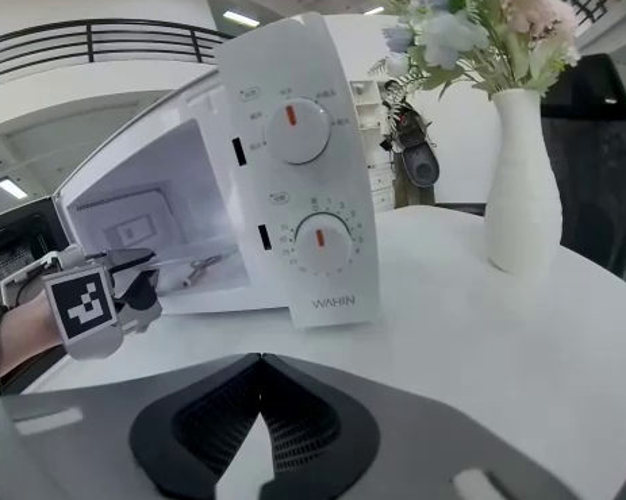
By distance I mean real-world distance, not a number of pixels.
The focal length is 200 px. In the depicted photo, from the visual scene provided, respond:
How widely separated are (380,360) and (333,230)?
122 millimetres

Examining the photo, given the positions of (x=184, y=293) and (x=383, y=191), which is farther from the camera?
(x=383, y=191)

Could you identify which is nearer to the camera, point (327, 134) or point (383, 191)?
point (327, 134)

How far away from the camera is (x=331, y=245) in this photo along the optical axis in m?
0.132

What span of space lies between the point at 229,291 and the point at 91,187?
232mm

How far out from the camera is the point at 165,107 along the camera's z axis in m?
0.132

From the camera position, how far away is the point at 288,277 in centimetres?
15.9

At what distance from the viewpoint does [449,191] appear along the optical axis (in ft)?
8.686

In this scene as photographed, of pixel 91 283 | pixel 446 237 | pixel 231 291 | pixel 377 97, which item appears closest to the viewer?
pixel 91 283

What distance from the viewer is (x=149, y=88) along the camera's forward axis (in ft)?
5.108

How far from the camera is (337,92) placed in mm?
111

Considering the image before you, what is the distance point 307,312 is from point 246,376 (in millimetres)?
92

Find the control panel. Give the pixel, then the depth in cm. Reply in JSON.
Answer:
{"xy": [307, 189], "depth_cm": 13.4}

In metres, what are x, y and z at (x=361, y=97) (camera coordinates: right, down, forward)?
(0.690, -1.921, 2.329)

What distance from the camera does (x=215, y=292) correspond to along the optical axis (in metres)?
0.216

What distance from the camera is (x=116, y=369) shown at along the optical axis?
16.0 cm

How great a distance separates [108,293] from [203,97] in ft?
0.606

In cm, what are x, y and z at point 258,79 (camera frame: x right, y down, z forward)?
(-2.9, -11.0, 10.6)
